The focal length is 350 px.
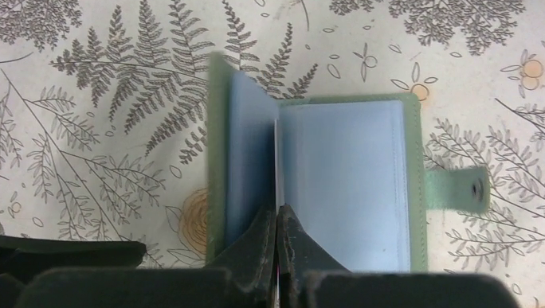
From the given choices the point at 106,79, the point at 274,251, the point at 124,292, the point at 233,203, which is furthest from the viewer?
the point at 106,79

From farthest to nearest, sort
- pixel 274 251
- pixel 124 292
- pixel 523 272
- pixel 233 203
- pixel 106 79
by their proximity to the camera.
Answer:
pixel 106 79 > pixel 523 272 > pixel 233 203 > pixel 274 251 > pixel 124 292

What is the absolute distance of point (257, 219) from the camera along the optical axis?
122 mm

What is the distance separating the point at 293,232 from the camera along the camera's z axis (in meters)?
0.11

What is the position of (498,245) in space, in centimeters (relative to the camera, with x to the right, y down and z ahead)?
(12.0, 4.9, 17.6)

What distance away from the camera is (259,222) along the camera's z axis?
0.384 ft

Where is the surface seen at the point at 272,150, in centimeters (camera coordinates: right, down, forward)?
(0.0, -0.2, 15.8)

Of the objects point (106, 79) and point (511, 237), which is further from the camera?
point (106, 79)

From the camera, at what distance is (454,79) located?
0.19 meters

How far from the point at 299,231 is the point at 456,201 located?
114 mm

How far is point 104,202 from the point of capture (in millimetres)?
200

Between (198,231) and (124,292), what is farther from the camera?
(198,231)

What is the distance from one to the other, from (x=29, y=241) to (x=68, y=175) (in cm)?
7.1

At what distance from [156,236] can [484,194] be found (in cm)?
17.8

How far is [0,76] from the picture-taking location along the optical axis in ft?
0.70

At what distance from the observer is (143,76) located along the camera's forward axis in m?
0.20

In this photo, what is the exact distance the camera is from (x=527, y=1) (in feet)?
0.61

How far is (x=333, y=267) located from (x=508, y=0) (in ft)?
0.62

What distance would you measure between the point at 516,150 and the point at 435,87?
0.05 meters

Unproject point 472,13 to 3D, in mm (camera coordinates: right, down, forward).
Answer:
(109, -77, 188)

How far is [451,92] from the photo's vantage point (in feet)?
0.61

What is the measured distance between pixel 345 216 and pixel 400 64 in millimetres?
92

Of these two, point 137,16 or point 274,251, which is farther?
point 137,16
